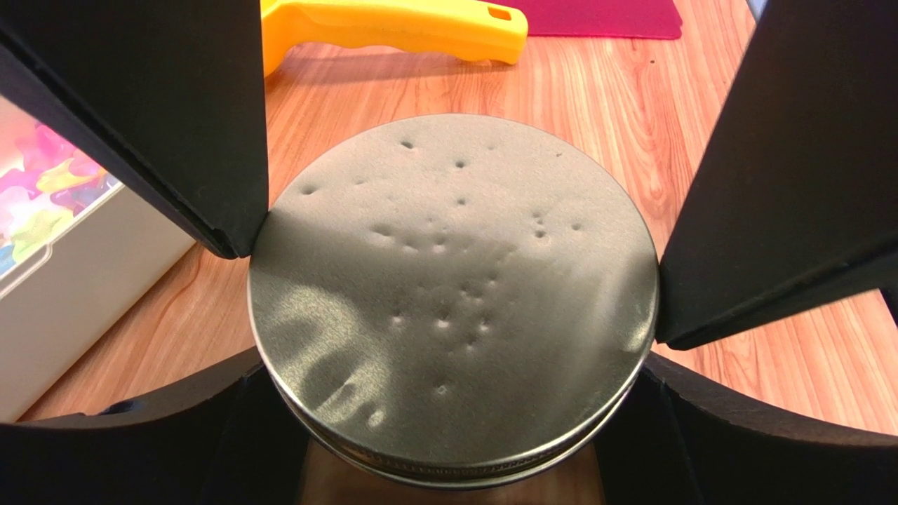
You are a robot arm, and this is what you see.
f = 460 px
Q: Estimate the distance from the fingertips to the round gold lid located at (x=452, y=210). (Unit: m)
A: It measures 0.064 meters.
